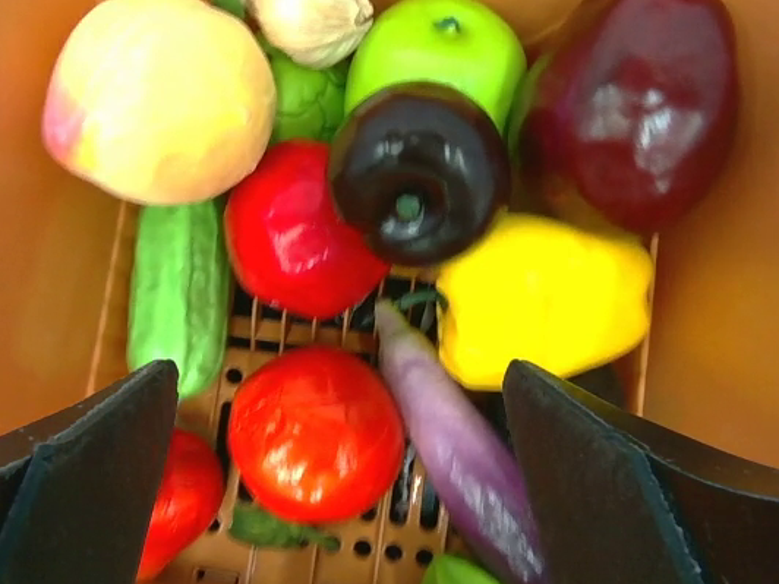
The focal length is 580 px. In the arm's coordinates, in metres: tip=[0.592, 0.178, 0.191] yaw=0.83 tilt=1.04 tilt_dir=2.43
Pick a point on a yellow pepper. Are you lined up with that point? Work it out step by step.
Yellow pepper: pixel (549, 293)
Where the gripper would land if lowered straight down: (355, 383)
Offset right in the picture: about 0.076 m
Offset up in the picture: about 0.033 m
Picture right, in the arm's axes = (cos(yaw), sin(yaw)) = (cos(0.83), sin(0.83)) = (0.675, 0.738)
Picture up, in the arm's axes = (-sin(yaw), cos(yaw)) = (-0.738, 0.675)
Move = offset right * picture right + offset up * picture up = 0.076 * (0.675, 0.738) + 0.033 * (-0.738, 0.675) = (0.027, 0.078) m
Goal = tip + move = (0.592, 0.178) + (0.027, 0.078) = (0.619, 0.256) m
Distance to move = sqrt(0.027^2 + 0.078^2) = 0.083 m
Lined up (within 0.02 m)? 0.083 >= 0.02, so no
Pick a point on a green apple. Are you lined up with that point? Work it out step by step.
Green apple: pixel (442, 37)
Where the gripper would land if lowered straight down: (355, 383)
Offset right in the picture: about 0.038 m
Offset up in the picture: about 0.134 m
Picture right, in the arm's axes = (cos(yaw), sin(yaw)) = (cos(0.83), sin(0.83)) = (0.675, 0.738)
Picture up, in the arm's axes = (-sin(yaw), cos(yaw)) = (-0.738, 0.675)
Move = offset right * picture right + offset up * picture up = 0.038 * (0.675, 0.738) + 0.134 * (-0.738, 0.675) = (-0.073, 0.118) m
Goal = tip + move = (0.592, 0.178) + (-0.073, 0.118) = (0.519, 0.296) m
Distance to move = sqrt((-0.073)^2 + 0.118^2) = 0.139 m
Lined up (within 0.02 m)? 0.139 >= 0.02, so no
